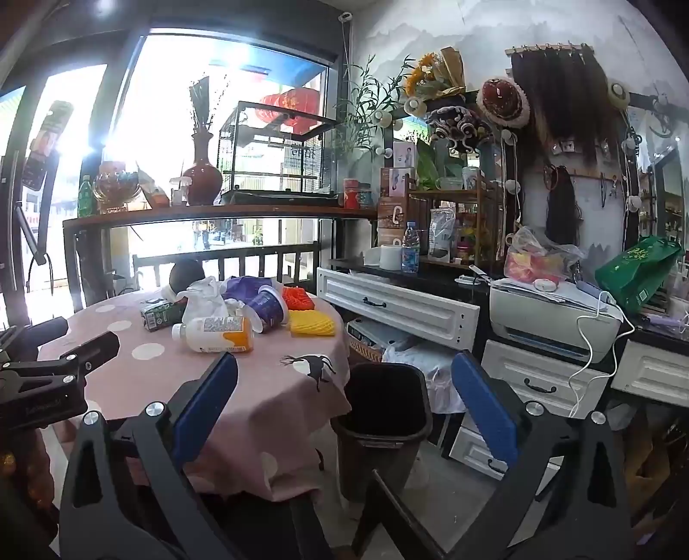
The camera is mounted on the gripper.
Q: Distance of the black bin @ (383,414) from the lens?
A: around 716mm
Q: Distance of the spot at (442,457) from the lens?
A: around 875mm
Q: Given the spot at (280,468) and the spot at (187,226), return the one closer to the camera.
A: the spot at (280,468)
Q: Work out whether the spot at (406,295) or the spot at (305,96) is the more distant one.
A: the spot at (305,96)
